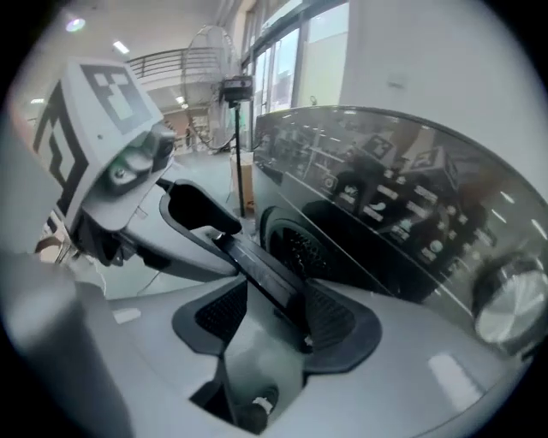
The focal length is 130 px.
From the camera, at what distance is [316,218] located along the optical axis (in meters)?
0.168

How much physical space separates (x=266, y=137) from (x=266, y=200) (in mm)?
148

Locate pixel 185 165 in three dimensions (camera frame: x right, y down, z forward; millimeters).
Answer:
(-2102, -1152, 2521)

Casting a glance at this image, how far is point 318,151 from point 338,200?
60 mm

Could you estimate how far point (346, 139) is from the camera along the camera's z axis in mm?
102

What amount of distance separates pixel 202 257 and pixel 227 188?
70.61 inches

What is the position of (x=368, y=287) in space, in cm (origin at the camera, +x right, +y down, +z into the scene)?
(10.2, 8.0, 11.3)

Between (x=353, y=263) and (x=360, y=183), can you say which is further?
(x=353, y=263)

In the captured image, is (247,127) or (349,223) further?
(247,127)

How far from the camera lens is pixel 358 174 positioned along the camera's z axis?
0.333 feet

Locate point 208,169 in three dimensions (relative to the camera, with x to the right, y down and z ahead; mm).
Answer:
(-1331, -895, 2296)

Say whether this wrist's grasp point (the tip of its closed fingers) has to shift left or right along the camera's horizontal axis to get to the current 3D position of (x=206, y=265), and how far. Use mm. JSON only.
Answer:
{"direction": "left", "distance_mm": 45}

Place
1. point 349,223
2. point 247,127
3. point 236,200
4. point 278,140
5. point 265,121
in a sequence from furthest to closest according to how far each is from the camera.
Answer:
point 247,127 > point 236,200 > point 265,121 > point 278,140 > point 349,223

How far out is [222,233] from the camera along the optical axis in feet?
0.532

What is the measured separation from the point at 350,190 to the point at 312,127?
8.7 centimetres

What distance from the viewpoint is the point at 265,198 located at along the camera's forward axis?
33.2cm

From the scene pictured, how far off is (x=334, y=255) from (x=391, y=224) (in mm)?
84

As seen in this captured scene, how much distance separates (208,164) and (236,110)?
2.309 meters

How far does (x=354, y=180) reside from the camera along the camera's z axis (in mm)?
106

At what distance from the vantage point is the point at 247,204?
1.272 metres

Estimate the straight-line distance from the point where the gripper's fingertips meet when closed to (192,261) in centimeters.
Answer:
6.2

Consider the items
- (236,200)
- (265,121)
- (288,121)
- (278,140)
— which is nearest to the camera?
(288,121)

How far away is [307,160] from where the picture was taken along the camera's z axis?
15.5cm

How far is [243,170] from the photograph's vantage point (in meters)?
1.067

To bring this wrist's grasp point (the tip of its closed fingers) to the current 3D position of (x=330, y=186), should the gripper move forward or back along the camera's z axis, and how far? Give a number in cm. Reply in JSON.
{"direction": "forward", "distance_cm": 2.7}

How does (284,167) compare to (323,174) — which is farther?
(284,167)

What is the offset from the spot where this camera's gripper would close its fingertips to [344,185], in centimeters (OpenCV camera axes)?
(7.5, -8.3, 1.1)
